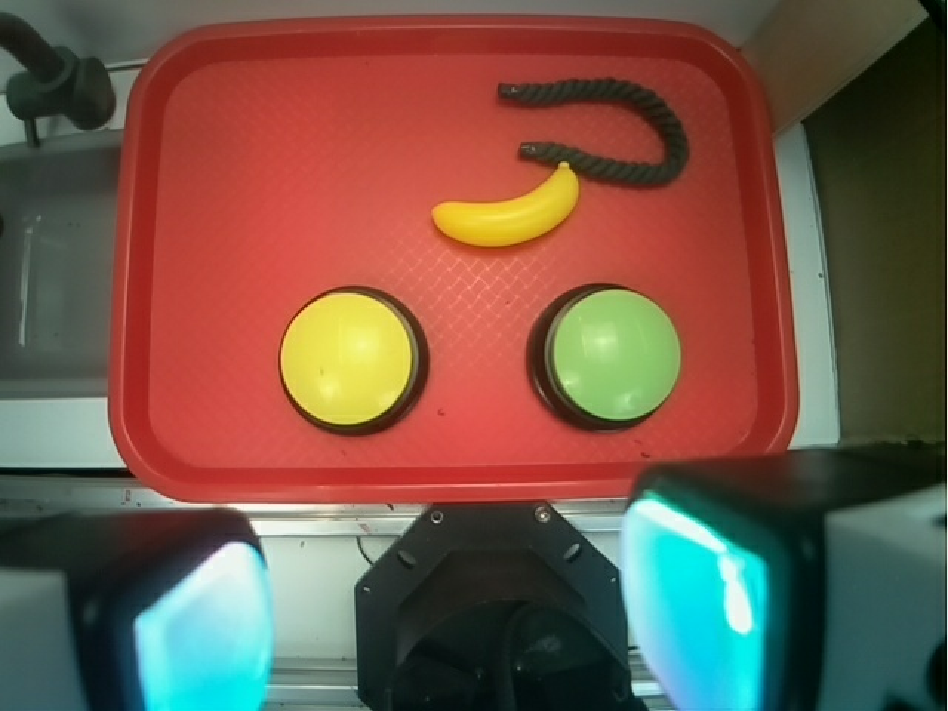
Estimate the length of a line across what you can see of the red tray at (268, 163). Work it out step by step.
Physical size ≈ 41.4 cm
Edge pixels: (116, 260), (785, 260)
Apparent size = 785 − 116 = 669 px
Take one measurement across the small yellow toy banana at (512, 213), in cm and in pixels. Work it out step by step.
Physical size ≈ 8.5 cm
Edge pixels: (447, 235), (579, 191)
Apparent size = √((579 − 447)² + (235 − 191)²) = 139 px
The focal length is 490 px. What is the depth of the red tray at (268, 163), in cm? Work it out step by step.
Distance from the camera = focal length × physical size ÷ apparent size = 490 × 41.4 ÷ 669 = 30.3 cm
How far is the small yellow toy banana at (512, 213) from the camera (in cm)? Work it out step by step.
Distance from the camera = focal length × physical size ÷ apparent size = 490 × 8.5 ÷ 139 = 30.0 cm
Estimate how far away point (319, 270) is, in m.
0.300
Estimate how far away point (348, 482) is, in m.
0.284
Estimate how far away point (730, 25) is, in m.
0.303
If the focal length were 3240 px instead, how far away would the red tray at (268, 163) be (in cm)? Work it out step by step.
Distance from the camera = focal length × physical size ÷ apparent size = 3240 × 41.4 ÷ 669 = 200.5 cm
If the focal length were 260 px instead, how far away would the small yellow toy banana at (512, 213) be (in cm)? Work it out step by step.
Distance from the camera = focal length × physical size ÷ apparent size = 260 × 8.5 ÷ 139 = 15.9 cm
